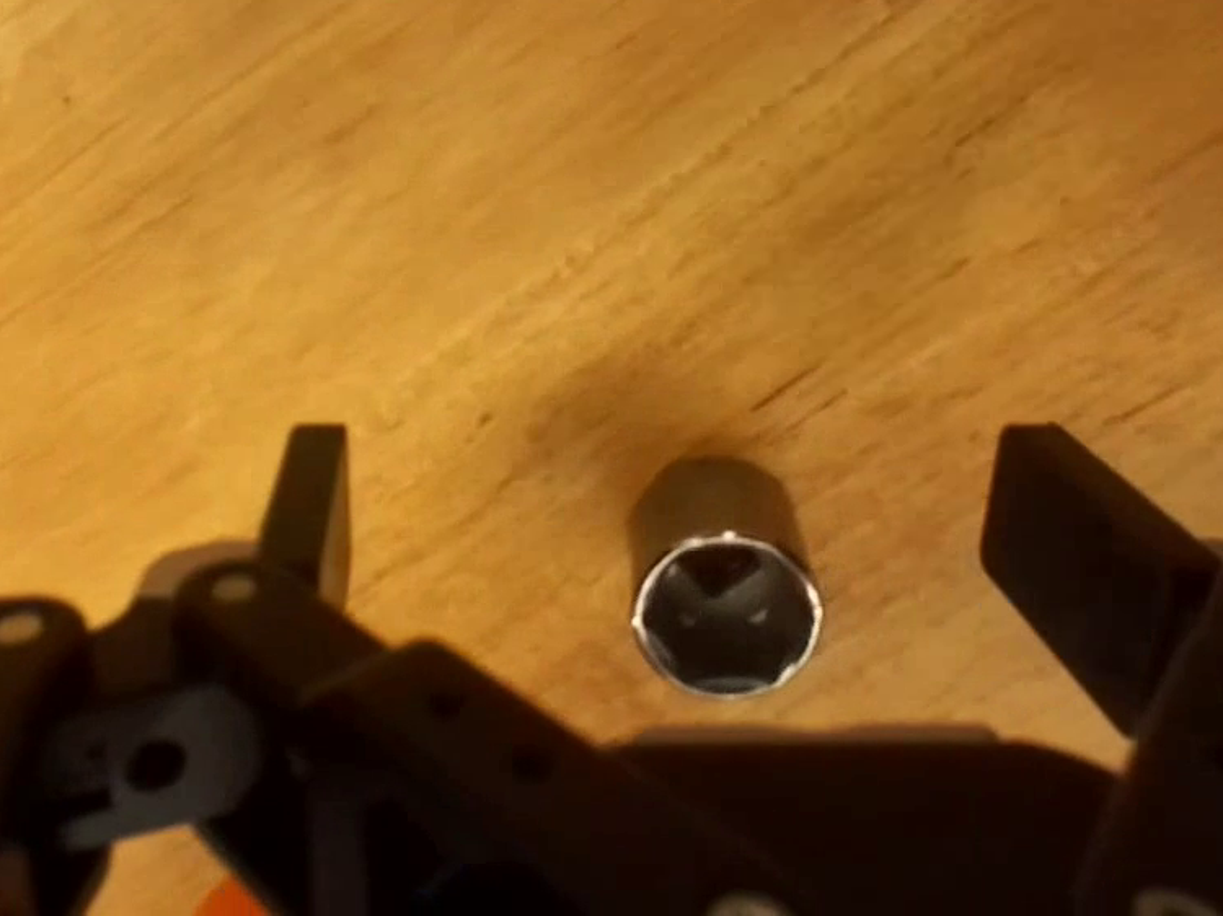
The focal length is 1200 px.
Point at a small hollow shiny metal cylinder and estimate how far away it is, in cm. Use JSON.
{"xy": [724, 584], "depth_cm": 18.6}
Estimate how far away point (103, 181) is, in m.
0.198
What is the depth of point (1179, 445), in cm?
18.4
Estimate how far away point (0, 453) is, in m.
0.215
